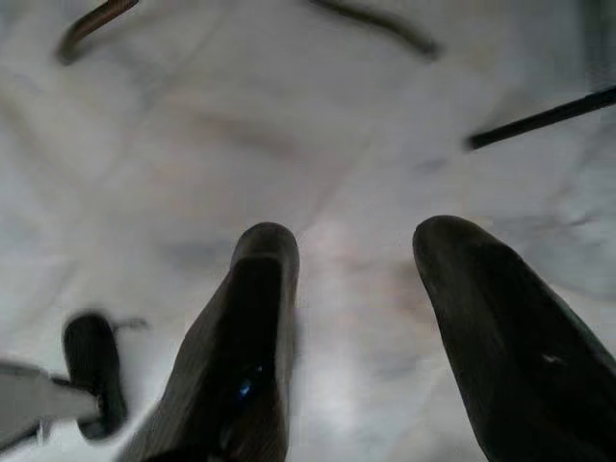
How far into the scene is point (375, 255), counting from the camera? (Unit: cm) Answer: 62.9 centimeters
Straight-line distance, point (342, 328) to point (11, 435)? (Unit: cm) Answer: 42.0 centimeters
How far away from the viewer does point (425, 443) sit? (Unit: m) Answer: 0.602 meters
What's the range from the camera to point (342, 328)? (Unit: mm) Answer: 617 millimeters
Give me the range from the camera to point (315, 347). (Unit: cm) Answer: 61.2 centimeters
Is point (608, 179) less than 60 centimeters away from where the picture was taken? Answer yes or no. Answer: no
